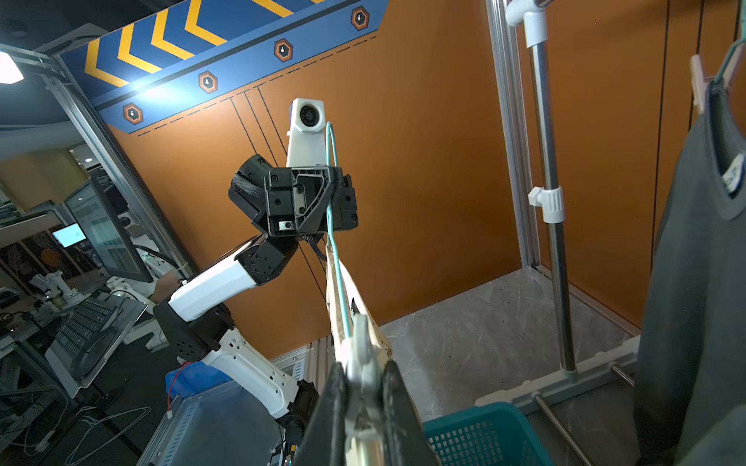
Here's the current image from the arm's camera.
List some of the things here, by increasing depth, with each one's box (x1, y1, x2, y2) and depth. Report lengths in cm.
- teal plastic basket: [423, 403, 554, 466]; 45.4 cm
- metal clothes rack: [475, 0, 639, 466]; 51.2 cm
- computer monitor: [65, 179, 152, 282]; 58.5 cm
- black keyboard: [56, 298, 117, 358]; 71.8 cm

